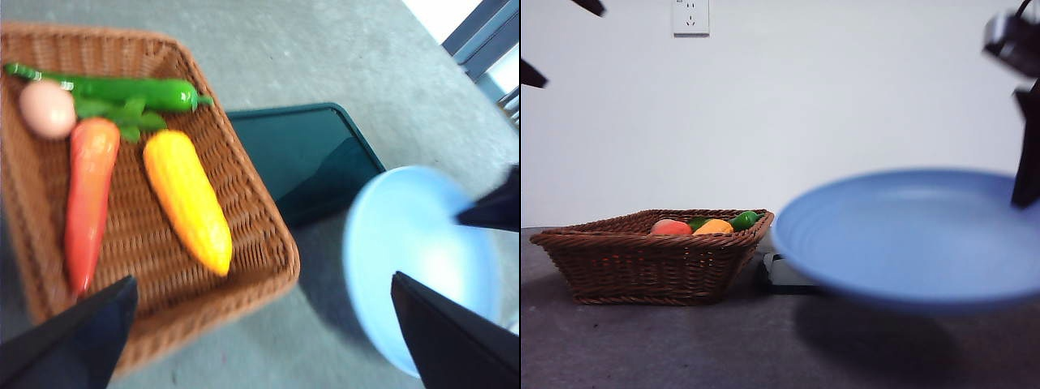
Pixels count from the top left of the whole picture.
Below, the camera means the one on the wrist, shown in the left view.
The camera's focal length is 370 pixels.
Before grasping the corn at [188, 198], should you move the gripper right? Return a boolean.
False
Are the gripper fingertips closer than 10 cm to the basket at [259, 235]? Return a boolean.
False
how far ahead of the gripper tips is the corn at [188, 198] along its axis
18.8 cm
